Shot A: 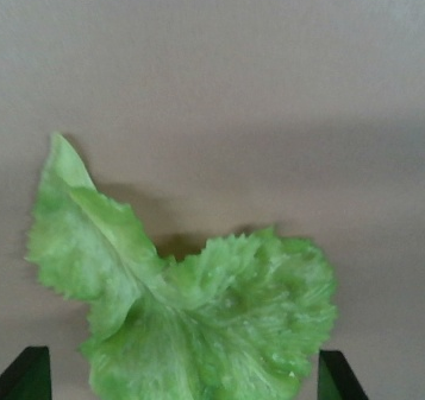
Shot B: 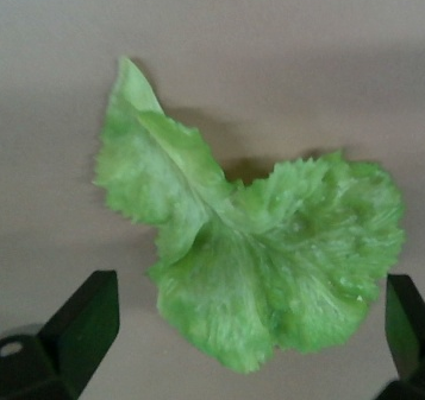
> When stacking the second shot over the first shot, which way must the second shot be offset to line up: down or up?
down
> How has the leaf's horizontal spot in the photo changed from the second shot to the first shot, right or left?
left
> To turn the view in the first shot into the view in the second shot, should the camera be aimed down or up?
down
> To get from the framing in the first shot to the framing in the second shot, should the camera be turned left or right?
left
